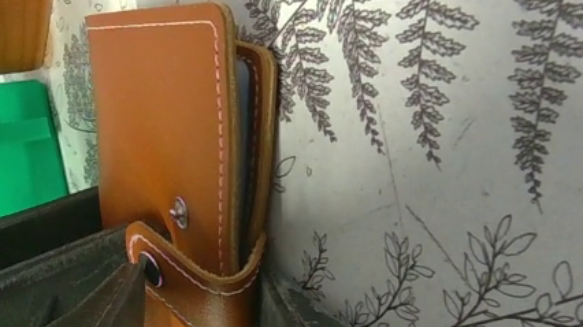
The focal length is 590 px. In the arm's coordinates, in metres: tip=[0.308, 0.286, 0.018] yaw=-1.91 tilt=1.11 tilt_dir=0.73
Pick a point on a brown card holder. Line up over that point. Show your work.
Brown card holder: pixel (175, 163)
Where the gripper would land: (255, 260)
Offset right in the image ≈ -0.013 m
Offset up in the image ≈ 0.026 m
Image right, in the arm's axes = (cos(yaw), sin(yaw)) = (cos(-1.91), sin(-1.91)) = (-0.333, -0.943)
Image up, in the arm's axes = (-sin(yaw), cos(yaw)) = (0.943, -0.333)
Move = offset right × image right + offset up × image up = -0.013 × (-0.333, -0.943) + 0.026 × (0.943, -0.333) = (0.029, 0.004) m
New position = tip + move = (0.308, 0.286) + (0.029, 0.004) = (0.337, 0.290) m
Distance to move = √(0.029² + 0.004²) = 0.029 m
Lined up already (within 0.02 m)? 0.029 ≥ 0.02, so no
